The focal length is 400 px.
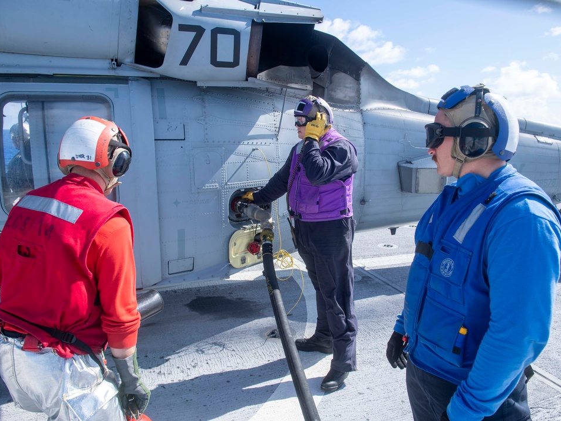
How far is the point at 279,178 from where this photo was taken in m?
3.46

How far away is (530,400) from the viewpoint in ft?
9.68

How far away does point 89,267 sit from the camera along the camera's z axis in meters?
1.68

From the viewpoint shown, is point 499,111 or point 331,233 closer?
point 499,111

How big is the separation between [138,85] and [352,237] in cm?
215

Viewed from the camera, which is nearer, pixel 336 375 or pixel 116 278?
pixel 116 278

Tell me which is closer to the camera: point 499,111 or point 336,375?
point 499,111

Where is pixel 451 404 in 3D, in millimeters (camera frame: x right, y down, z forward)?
(617, 700, 1442)

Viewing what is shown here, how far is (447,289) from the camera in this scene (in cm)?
154

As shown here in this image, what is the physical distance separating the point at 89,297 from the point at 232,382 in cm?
178

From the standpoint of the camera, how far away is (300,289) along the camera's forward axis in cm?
495

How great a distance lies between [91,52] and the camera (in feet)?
10.3

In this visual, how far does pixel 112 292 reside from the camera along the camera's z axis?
1.69 metres

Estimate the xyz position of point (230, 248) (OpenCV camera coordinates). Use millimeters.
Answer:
(-474, 358, 3753)

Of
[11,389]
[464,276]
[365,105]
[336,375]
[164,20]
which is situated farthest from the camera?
[365,105]

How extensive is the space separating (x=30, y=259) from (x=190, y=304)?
2978mm

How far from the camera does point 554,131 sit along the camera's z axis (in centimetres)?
612

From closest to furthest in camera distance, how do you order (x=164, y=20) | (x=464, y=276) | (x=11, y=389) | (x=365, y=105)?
(x=464, y=276) < (x=11, y=389) < (x=164, y=20) < (x=365, y=105)

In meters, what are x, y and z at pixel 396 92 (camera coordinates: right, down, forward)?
(1.50, -1.53, 5.15)

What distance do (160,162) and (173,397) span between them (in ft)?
6.04

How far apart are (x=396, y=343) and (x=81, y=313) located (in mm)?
1526

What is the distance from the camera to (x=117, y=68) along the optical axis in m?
3.22

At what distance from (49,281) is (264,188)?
7.09ft
